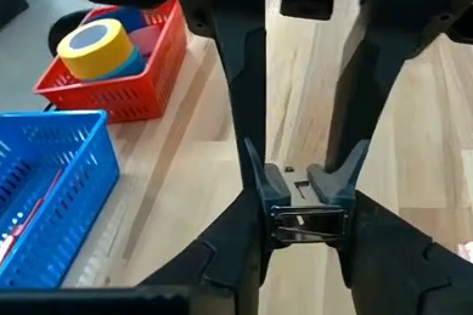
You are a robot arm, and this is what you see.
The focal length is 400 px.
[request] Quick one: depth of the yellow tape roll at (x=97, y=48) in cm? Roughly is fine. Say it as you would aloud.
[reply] thirty-four centimetres
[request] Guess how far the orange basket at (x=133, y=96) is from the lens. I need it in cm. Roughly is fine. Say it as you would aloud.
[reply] thirty-five centimetres
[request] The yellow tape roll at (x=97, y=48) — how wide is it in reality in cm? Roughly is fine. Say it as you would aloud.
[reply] six centimetres
